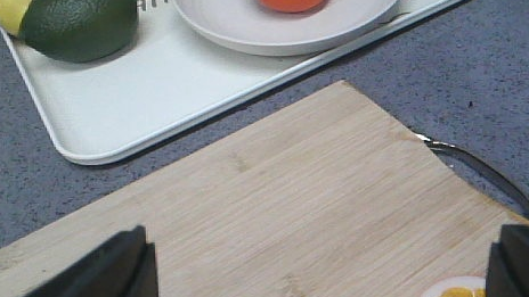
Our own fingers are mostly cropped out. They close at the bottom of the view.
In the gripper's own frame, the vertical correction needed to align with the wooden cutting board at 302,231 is 3.1 in down.
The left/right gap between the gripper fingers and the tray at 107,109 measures 5.7 in left.
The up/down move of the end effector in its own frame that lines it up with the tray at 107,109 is 2.0 in down.
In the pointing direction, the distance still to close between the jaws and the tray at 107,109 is 11.2 in.
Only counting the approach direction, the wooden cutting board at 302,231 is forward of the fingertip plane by 6.3 in.
